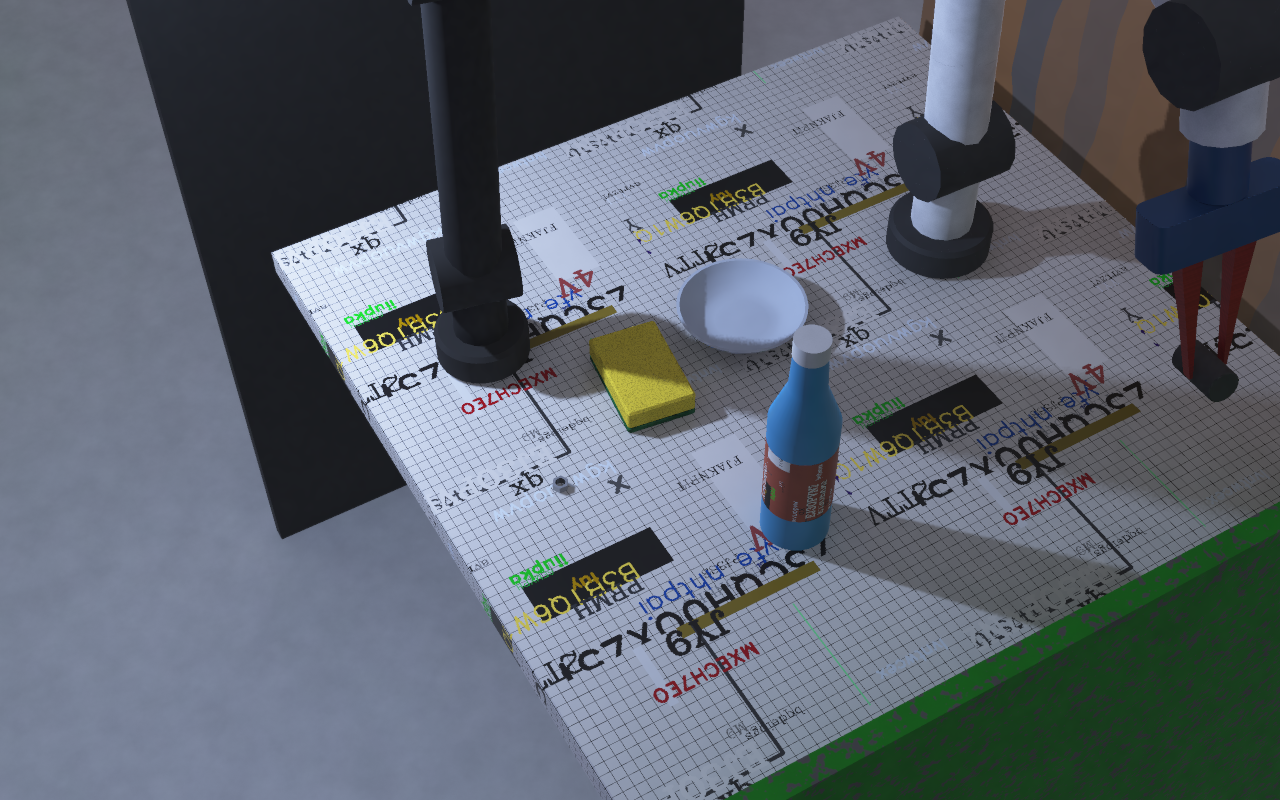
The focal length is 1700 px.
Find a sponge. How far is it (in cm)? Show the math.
Pixel: (642, 376)
Opposite edges: (608, 393), (674, 359)
Apparent span = sqrt((674 - 608)**2 + (393 - 359)**2) = 74 px
Physical span ~ 7.1 cm
Distance from the camera = focal length * physical span / apparent span = 1700 * 7.1 / 74 = 163.1 cm
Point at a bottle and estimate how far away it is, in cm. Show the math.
Pixel: (802, 447)
Opposite edges: (766, 434), (839, 440)
Apparent span = sqrt((839 - 766)**2 + (440 - 434)**2) = 73 px
Physical span ~ 5.8 cm
Distance from the camera = focal length * physical span / apparent span = 1700 * 5.8 / 73 = 135.1 cm
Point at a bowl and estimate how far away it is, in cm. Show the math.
Pixel: (742, 305)
Opposite edges: (677, 306), (807, 306)
Apparent span = 807 - 677 = 130 px
Physical span ~ 12.3 cm
Distance from the camera = focal length * physical span / apparent span = 1700 * 12.3 / 130 = 160.8 cm
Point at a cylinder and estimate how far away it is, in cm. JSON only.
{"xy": [1209, 373], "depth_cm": 135.0}
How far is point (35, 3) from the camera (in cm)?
340.5
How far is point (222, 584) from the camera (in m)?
2.47
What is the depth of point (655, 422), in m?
1.53
